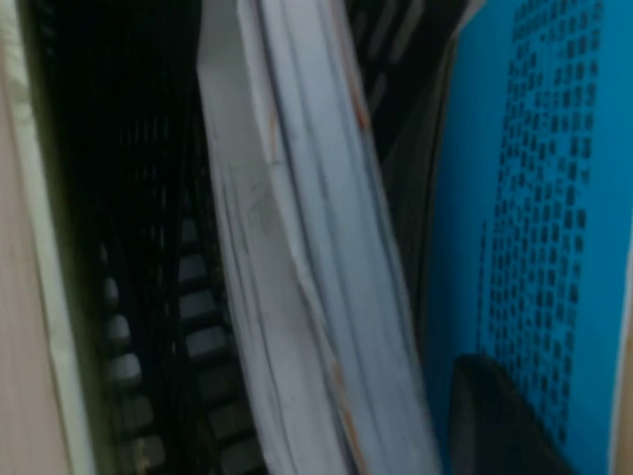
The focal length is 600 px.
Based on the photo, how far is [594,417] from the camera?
77mm

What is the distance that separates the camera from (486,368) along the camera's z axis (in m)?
0.102

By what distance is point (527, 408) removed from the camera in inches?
3.69

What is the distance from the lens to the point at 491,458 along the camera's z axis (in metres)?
0.075

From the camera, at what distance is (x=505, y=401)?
0.295ft

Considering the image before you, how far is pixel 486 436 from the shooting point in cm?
8.0

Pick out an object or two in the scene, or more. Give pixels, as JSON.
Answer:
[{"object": "blue cover", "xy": [534, 198]}]

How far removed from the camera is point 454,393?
0.357ft
